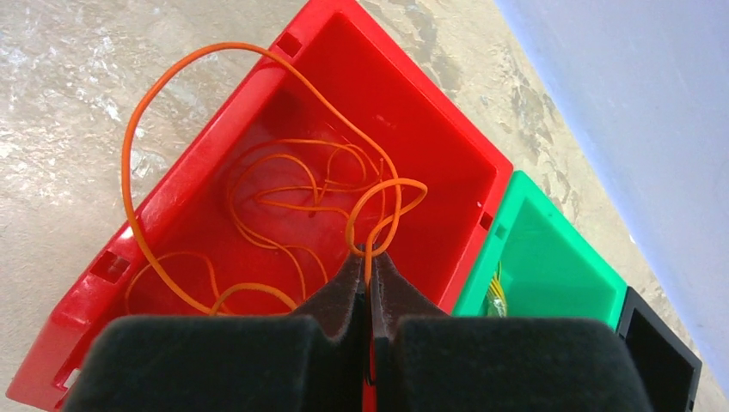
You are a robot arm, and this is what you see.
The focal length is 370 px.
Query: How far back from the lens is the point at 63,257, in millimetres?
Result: About 156 mm from the camera.
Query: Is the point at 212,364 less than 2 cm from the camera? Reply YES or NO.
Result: NO
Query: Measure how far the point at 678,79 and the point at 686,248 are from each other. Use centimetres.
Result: My estimate is 19.5 cm.
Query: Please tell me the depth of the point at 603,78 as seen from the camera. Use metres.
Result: Depth: 0.307 m.
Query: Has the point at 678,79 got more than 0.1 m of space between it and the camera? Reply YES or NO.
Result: YES
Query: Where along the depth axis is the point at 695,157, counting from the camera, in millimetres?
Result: About 308 mm from the camera.
